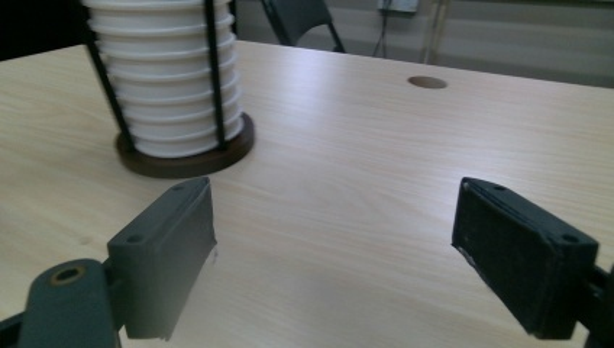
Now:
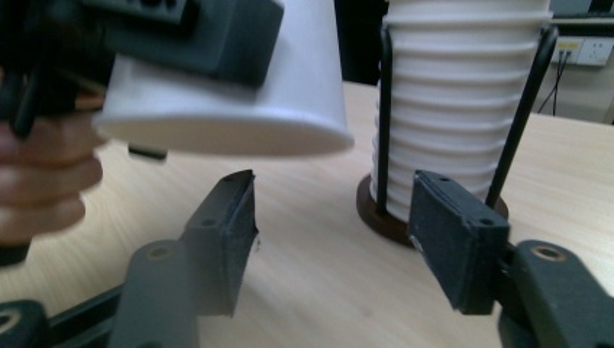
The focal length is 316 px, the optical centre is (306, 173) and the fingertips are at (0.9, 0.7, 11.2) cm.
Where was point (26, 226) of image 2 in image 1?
out of view
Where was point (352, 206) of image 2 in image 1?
[111, 152]
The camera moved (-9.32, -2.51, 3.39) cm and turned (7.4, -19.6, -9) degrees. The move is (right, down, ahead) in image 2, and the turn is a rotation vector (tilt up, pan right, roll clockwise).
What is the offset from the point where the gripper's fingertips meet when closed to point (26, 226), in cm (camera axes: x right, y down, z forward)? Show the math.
In image 1: out of view, so can't triangulate
Estimated depth ≈ 12.2 cm
Right of the camera = (x - centre x) * depth / focal length = (26 - 306) * 12.2 / 316 = -10.8 cm
Down from the camera = (y - centre y) * depth / focal length = (226 - 173) * 12.2 / 316 = 2.0 cm
From the fingertips = (right, down, depth) - fingertips = (-10.8, 2.0, 12.2) - (0.9, 0.7, 11.2) = (-11.7, 1.3, 1.0) cm
Is that point where the fingertips would close? no
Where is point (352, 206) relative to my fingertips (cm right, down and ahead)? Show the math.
In image 1: (111, 152)
Lens distortion: small
Corrected for the turn = (111, 152) rotated by (-7.4, 19.6, 9) degrees = (240, 175)
Shift in x = 240 - 352 = -112 px
Pixels from centre = 240 - 306 = -66 px
Depth = (focal length * move right - pixels from centre * move ahead) / shift = (316 * (-9.32) - (-66) * 3.39) / (-112) = (-2945.12 - (-223.74)) / (-112) = -2721.38 / (-112) = 24.3 cm
Right of the camera = (x - centre x) * depth / focal length = (352 - 306) * 24.3 / 316 = 3.5 cm
Down from the camera = (y - centre y) * depth / focal length = (206 - 173) * 24.3 / 316 = 2.5 cm
From the fingertips = (right, down, depth) - fingertips = (3.5, 2.5, 24.3) - (0.9, 0.7, 11.2) = (2.6, 1.8, 13.1) cm
Is that point where the fingertips would close? no
